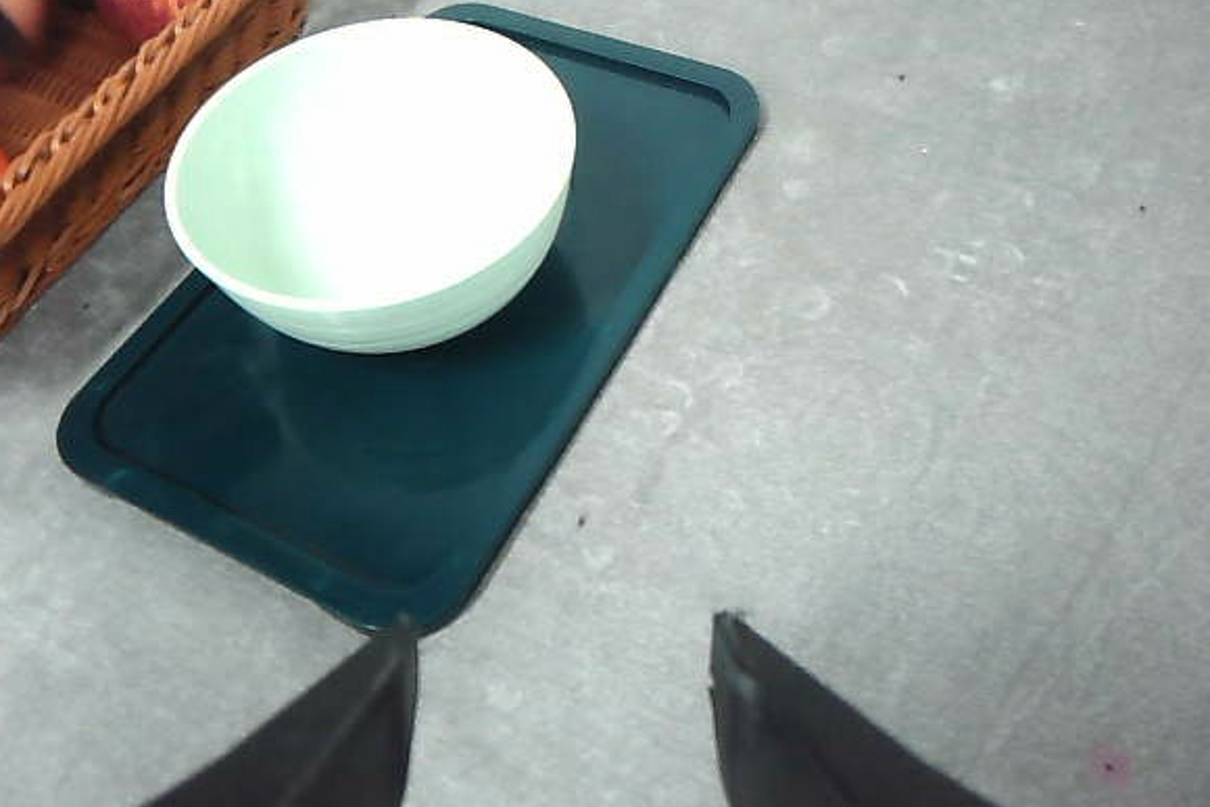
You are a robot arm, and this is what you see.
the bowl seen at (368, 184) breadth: 12.3cm
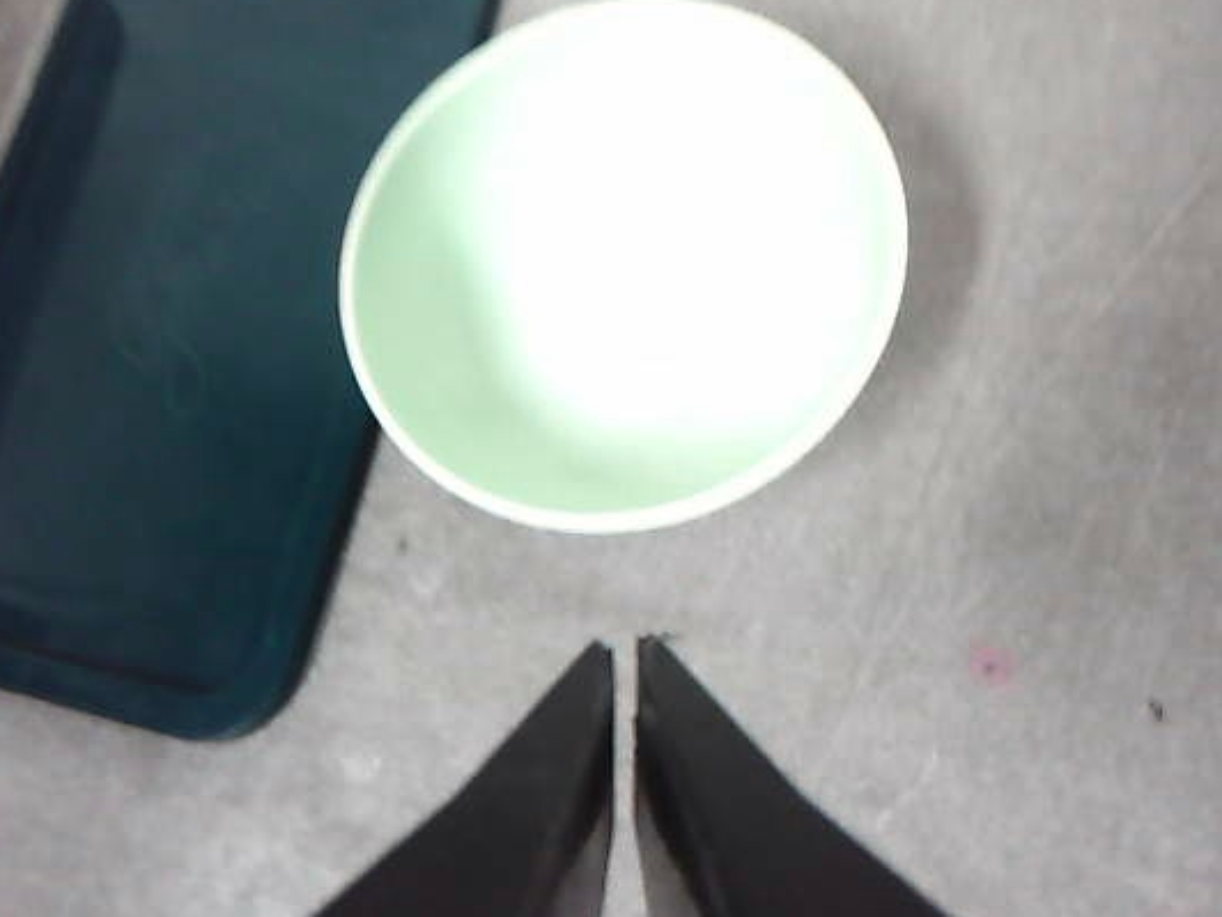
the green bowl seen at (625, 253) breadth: 13.6cm
